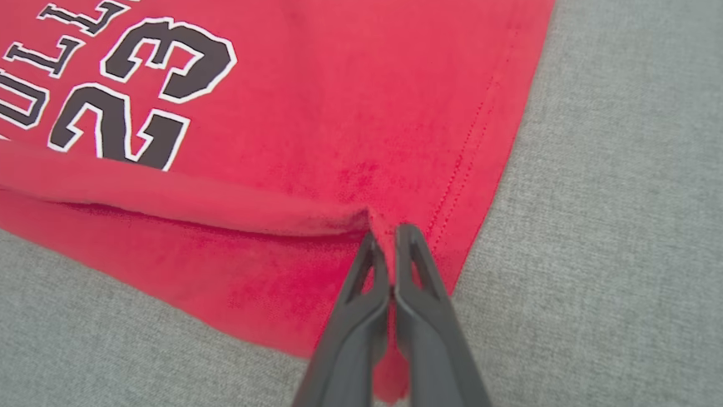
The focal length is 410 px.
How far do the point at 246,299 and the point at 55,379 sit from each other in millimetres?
91

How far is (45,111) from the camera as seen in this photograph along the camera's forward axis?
0.212 meters

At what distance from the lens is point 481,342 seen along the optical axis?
0.138m

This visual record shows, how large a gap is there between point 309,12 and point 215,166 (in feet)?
0.273

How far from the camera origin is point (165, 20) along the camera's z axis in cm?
21.4

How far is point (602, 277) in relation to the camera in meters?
0.135

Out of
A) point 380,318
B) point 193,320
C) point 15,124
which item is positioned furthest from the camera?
point 15,124

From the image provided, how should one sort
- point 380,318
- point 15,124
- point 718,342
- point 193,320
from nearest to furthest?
point 380,318
point 718,342
point 193,320
point 15,124

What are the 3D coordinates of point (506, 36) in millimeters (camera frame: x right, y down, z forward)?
(64, -74, 174)

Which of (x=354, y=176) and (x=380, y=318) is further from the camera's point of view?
(x=354, y=176)

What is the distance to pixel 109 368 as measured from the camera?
0.554ft

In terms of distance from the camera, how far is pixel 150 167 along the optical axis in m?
0.175

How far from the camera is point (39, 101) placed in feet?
0.707

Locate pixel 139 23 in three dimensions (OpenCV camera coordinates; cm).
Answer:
(-12.1, -9.8, 22.1)

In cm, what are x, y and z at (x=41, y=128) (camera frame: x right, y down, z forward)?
(-16.0, -3.8, 20.8)

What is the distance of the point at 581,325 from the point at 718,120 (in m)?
0.098

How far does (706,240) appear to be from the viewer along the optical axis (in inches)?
5.21

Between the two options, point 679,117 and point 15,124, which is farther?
point 15,124

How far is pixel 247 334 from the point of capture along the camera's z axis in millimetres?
156

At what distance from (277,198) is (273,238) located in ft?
0.056

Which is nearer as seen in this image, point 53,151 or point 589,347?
point 589,347

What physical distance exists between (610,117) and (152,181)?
0.182 metres

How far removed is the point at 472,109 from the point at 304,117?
0.229 feet
